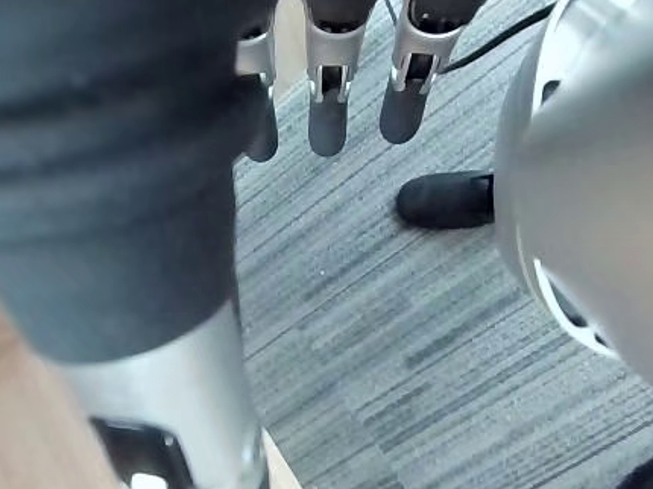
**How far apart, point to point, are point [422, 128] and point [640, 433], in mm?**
431 mm

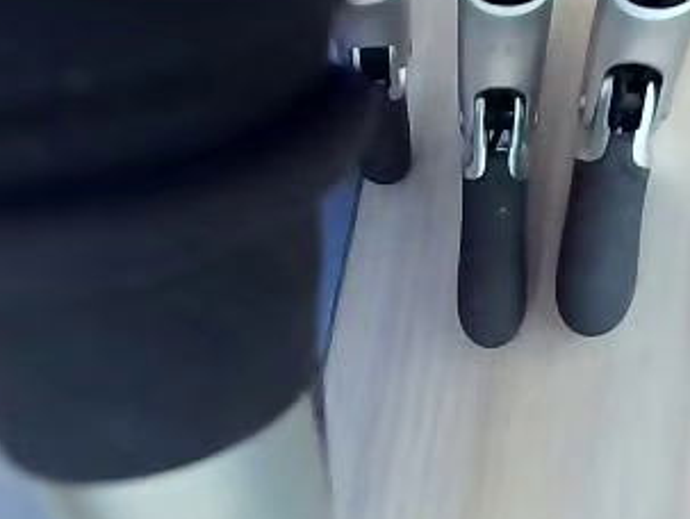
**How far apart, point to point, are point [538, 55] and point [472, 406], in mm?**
75 mm

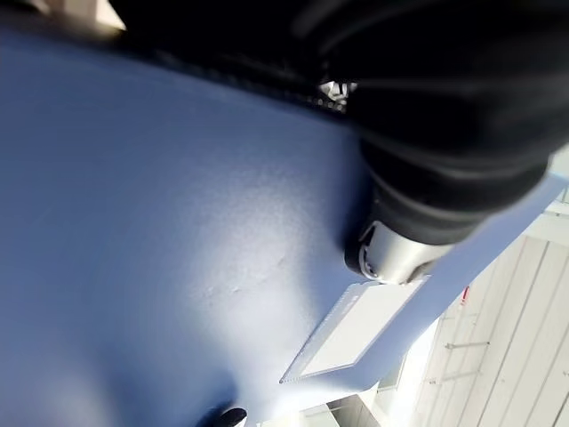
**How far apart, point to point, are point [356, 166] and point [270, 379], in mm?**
131 mm

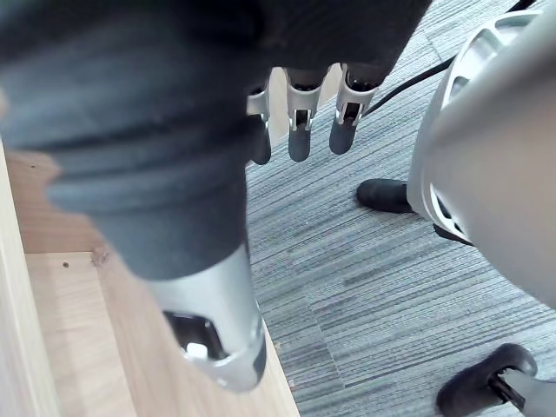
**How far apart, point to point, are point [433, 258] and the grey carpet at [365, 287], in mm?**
147 mm

